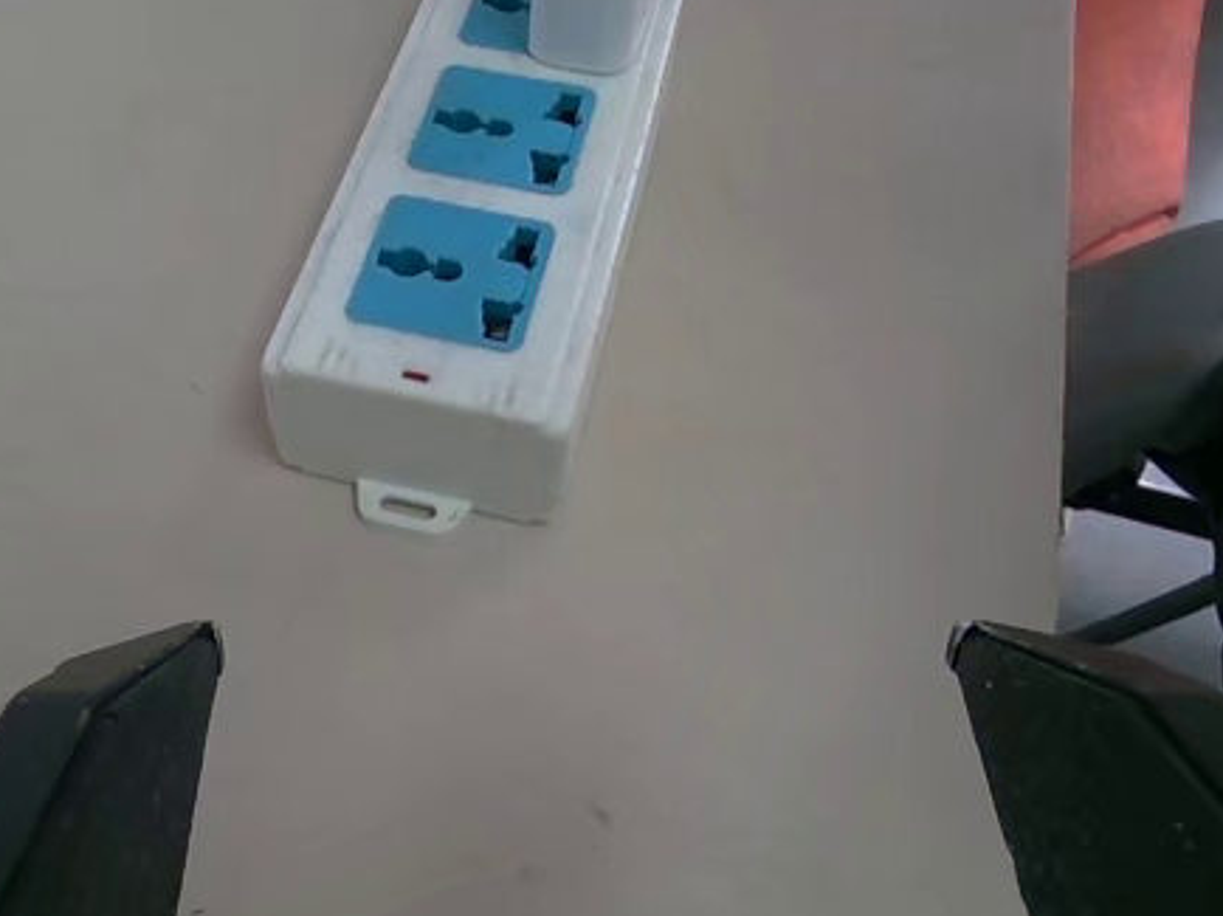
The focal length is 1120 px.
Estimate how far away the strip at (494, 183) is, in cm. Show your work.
True span ~ 5.4 cm
Opposite edges: (356, 148), (632, 218)
Apparent span = sqrt((632 - 356)**2 + (218 - 148)**2) = 285 px
Distance = focal length * true span / apparent span = 1120 * 5.4 / 285 = 21.2 cm
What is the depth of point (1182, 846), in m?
0.07
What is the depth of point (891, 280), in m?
0.24
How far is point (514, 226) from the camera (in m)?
0.20
